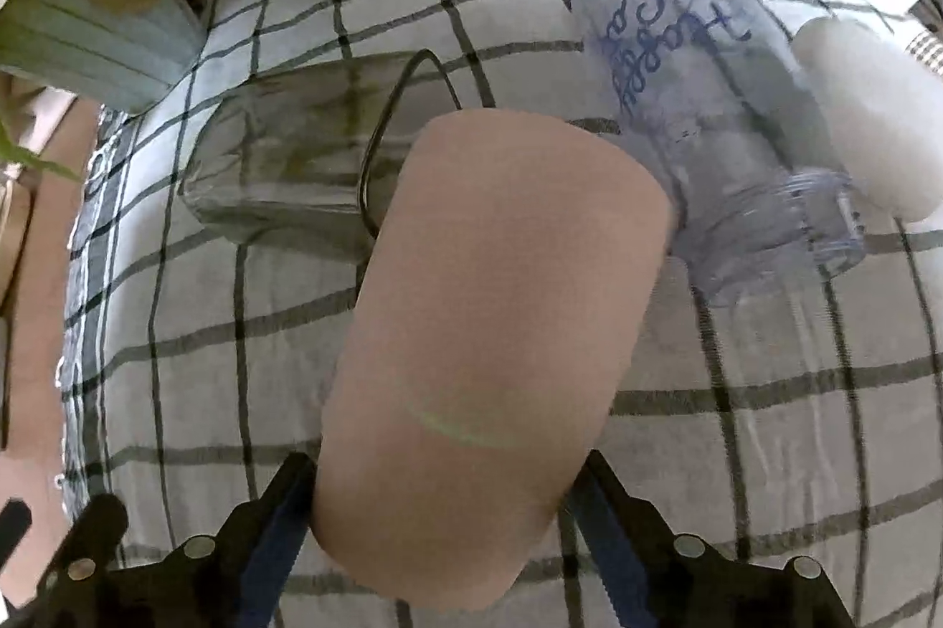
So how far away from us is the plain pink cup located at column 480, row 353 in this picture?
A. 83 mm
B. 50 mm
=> A
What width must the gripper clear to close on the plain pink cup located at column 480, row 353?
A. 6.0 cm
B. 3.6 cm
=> A
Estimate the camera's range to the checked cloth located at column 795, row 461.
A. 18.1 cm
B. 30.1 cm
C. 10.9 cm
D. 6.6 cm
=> C
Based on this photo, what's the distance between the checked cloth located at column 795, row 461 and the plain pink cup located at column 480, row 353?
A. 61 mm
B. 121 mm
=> B
